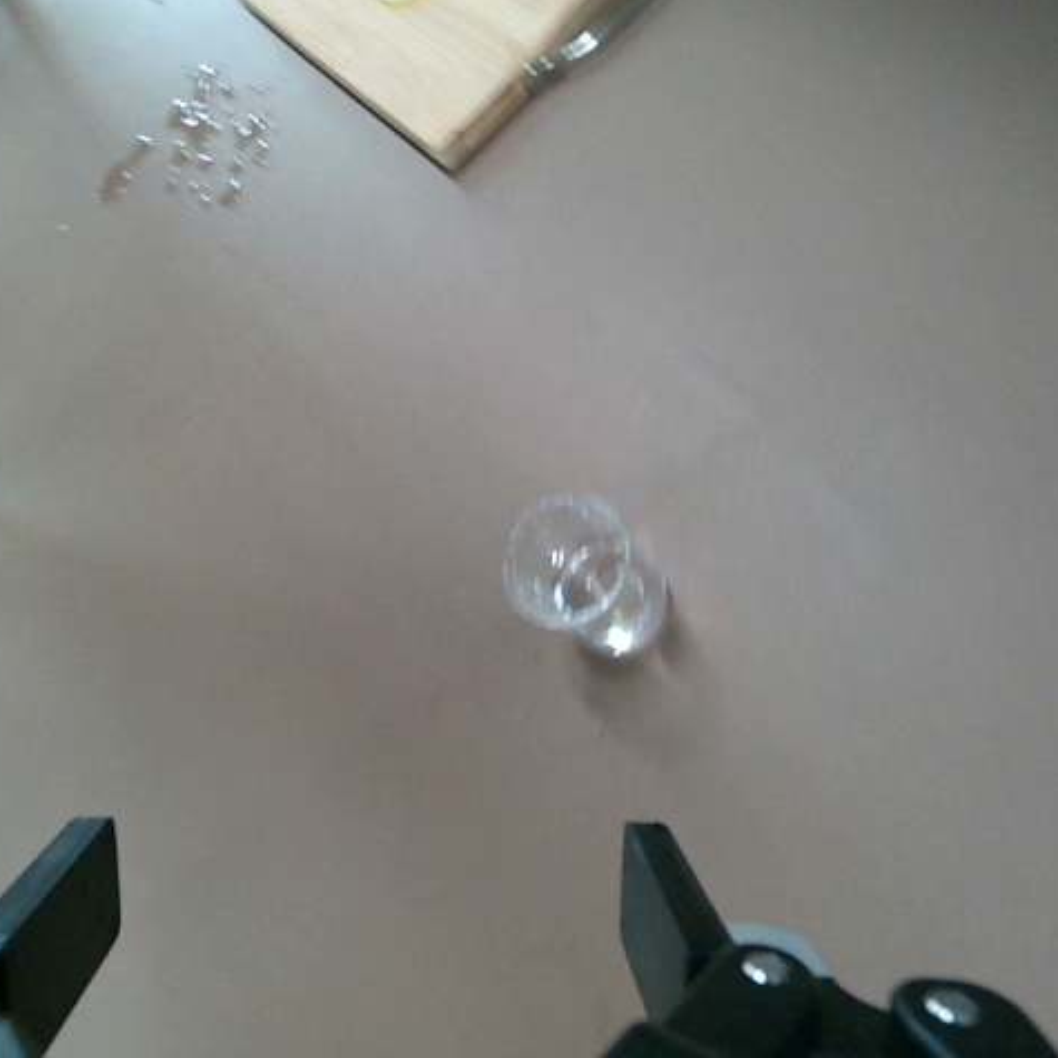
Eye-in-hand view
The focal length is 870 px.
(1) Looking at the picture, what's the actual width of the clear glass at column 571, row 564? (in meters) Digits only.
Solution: 0.054
